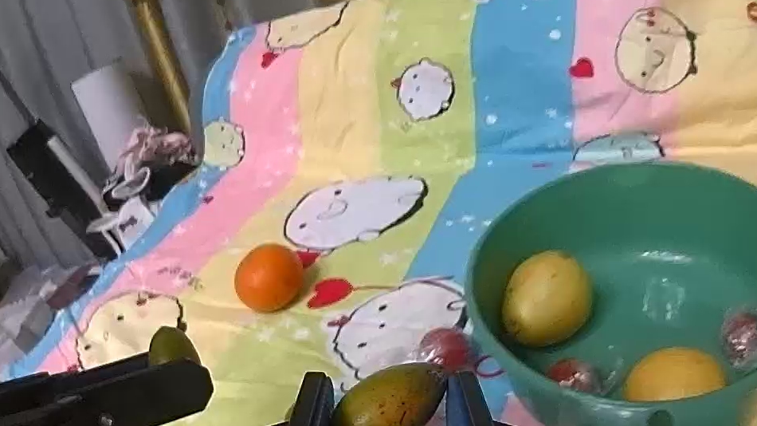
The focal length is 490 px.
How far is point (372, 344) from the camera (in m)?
0.362
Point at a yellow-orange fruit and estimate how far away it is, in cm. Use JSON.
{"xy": [676, 374], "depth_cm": 20.6}
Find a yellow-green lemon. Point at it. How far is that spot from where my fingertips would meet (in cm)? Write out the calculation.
Where the fingertips would meet: at (392, 394), depth ≈ 12.9 cm
Yellow-green lemon: at (546, 298), depth ≈ 28.7 cm
Ahead = object depth − fingertip depth = 28.7 − 12.9 = 15.8 cm
Right of the fingertips ≈ 9.5 cm
Down from the fingertips ≈ -1.2 cm
Total distance = √(ahead² + right² + down²) = √(15.8² + 9.5² + (-1.2)²) = 18.5 cm
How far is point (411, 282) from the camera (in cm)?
41.1
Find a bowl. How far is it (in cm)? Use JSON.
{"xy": [696, 225], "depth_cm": 29.8}
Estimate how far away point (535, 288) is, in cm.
29.1
